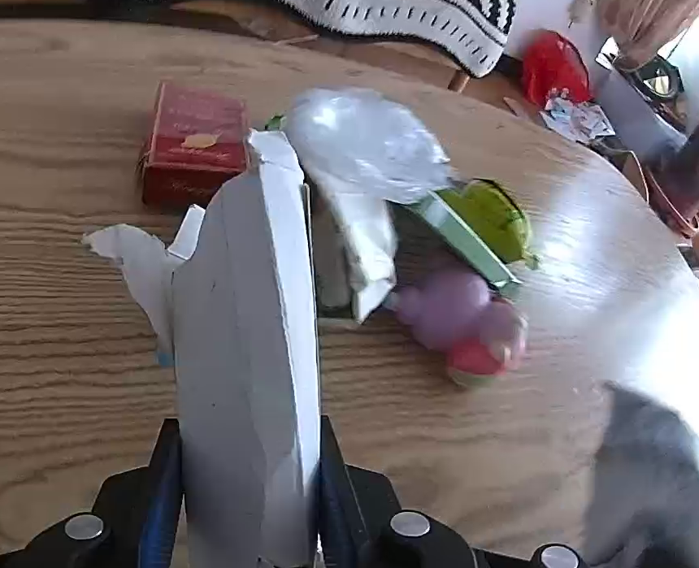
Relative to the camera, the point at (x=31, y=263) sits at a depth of 196 millimetres.
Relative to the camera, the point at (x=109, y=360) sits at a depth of 188 millimetres.
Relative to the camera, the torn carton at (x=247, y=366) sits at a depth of 96 millimetres.
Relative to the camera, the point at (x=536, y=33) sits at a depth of 2064 millimetres.
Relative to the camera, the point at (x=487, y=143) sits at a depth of 473 millimetres.
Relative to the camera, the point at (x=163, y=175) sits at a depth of 230 millimetres.
